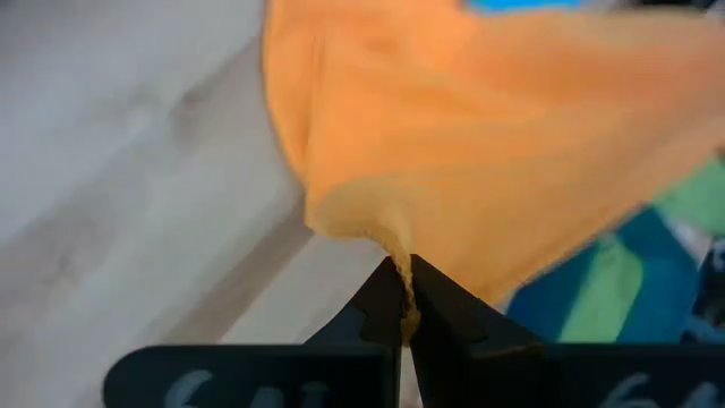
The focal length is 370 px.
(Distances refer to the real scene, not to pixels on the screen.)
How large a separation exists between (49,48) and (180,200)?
0.110 metres

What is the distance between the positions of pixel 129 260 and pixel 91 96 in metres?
0.101

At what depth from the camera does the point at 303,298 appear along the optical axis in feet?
0.915

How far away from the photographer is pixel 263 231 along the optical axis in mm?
265

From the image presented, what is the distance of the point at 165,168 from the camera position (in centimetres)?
23.6

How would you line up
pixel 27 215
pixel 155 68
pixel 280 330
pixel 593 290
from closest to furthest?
1. pixel 27 215
2. pixel 155 68
3. pixel 280 330
4. pixel 593 290

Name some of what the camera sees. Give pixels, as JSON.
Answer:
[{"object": "orange towel", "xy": [453, 193]}]

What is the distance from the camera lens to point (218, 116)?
0.250 m

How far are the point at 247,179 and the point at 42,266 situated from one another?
0.414ft

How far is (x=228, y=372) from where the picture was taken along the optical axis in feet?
0.115

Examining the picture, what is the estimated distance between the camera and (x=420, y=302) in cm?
8.1

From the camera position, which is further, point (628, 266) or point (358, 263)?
point (628, 266)

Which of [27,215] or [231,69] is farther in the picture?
[231,69]

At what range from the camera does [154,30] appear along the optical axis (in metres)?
0.231

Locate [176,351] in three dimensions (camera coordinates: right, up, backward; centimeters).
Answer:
(-1.8, -1.4, -3.5)

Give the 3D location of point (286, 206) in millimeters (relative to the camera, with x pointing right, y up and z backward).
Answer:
(-59, 1, -272)

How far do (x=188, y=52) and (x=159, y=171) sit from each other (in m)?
0.081

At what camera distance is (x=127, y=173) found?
0.226 m
